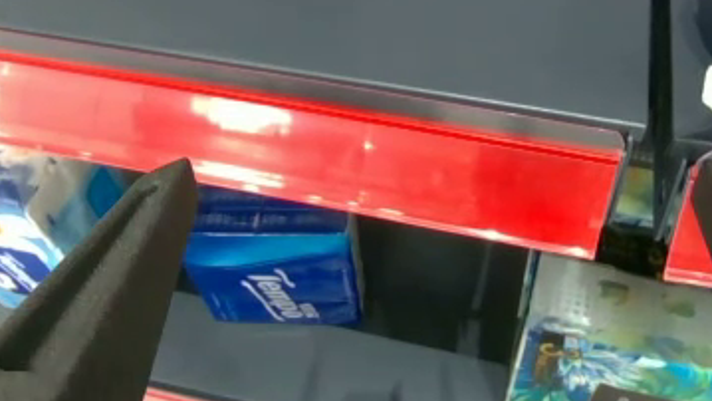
Operator: By how much does the camera's distance to pixel (x=387, y=388) exceed its distance to pixel (x=433, y=118)? Use a full sentence.
Robot: The depth offset of pixel (x=387, y=388) relative to pixel (x=433, y=118) is 37.3 cm.
Operator: Give me the depth of pixel (x=405, y=330). Use a full sentence.
Robot: The camera is separated from pixel (x=405, y=330) by 63.2 cm.
Operator: Given pixel (x=264, y=141) and pixel (x=711, y=366), return the one closer to the camera. Use a full sentence.
Robot: From the camera's viewpoint, the closer of pixel (x=264, y=141) and pixel (x=711, y=366) is pixel (x=264, y=141).
Operator: How far away does pixel (x=415, y=139) sit from the point where this was shot? Use a full sentence.
Robot: From where the picture was taken, pixel (x=415, y=139) is about 22.8 cm away.
